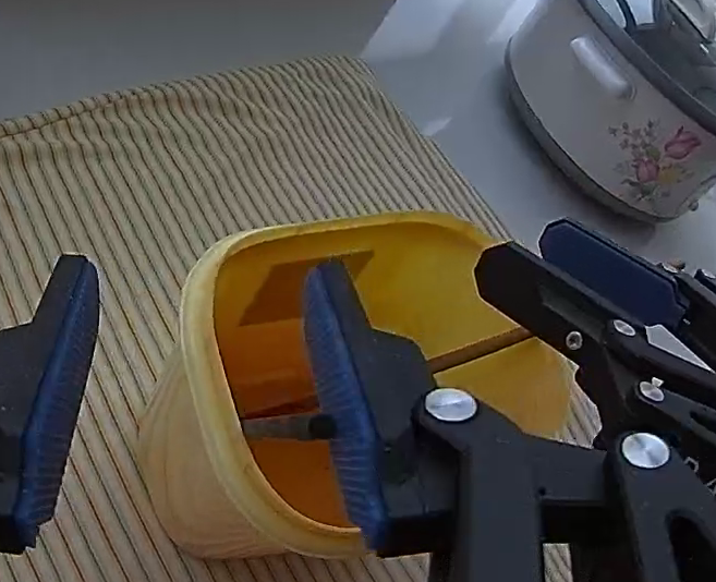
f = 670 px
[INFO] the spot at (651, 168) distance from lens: 0.553 meters
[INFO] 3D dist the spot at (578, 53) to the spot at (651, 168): 0.123 meters
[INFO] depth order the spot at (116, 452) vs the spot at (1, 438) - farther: the spot at (116, 452)
